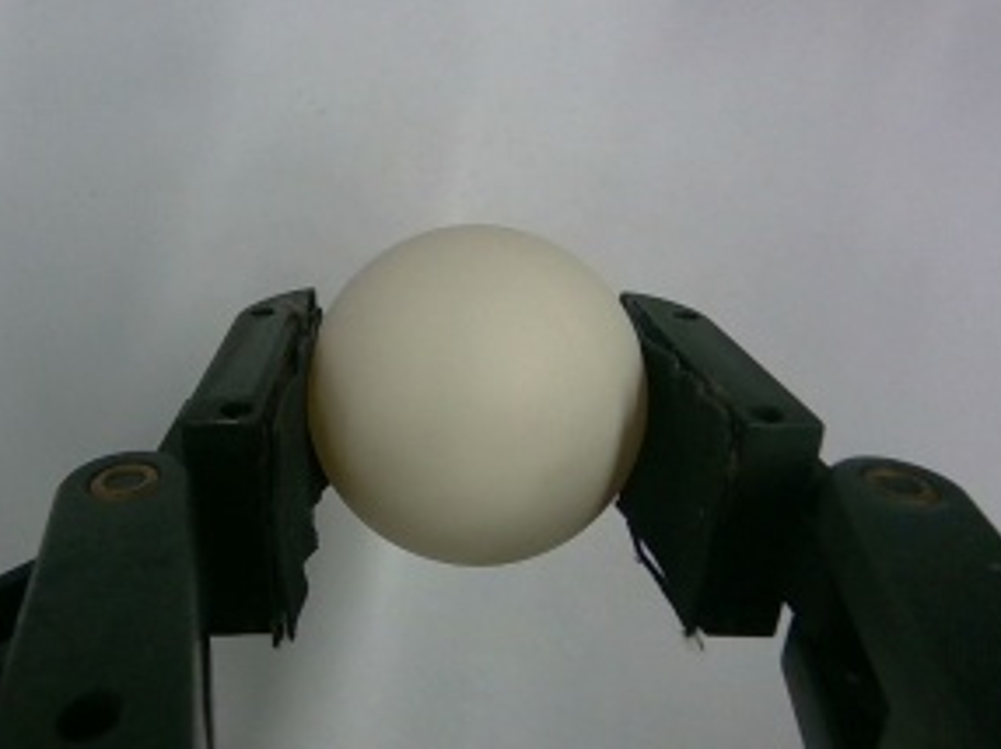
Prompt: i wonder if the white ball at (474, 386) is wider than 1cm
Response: yes

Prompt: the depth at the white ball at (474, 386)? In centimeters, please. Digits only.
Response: 7

